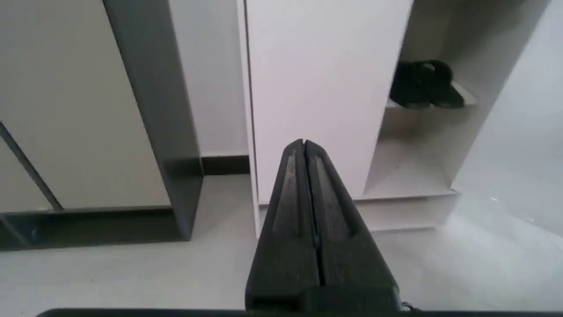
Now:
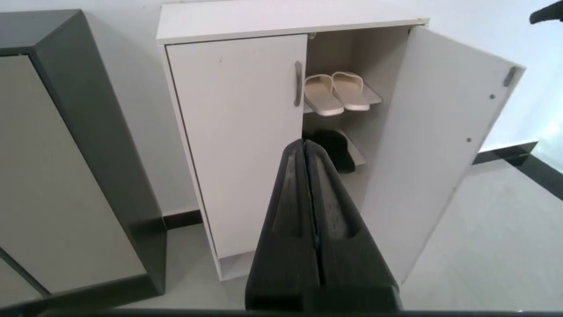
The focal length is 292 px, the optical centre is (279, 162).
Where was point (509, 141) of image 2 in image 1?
out of view
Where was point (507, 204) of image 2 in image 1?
out of view
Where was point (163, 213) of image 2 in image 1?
[202, 153]
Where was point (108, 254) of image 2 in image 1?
[128, 166]
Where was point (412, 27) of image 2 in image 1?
out of view
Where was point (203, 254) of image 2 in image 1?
[242, 206]
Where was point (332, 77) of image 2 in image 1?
out of view
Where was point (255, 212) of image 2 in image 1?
[319, 140]
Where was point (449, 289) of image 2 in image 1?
out of view
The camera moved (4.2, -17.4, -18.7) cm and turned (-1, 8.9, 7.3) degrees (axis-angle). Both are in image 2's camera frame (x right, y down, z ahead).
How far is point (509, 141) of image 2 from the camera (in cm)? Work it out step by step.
In image 1: out of view, so can't triangulate
Depth ≈ 129.0 cm
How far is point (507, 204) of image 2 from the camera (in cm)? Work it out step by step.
In image 1: out of view, so can't triangulate
Depth ≈ 110.1 cm
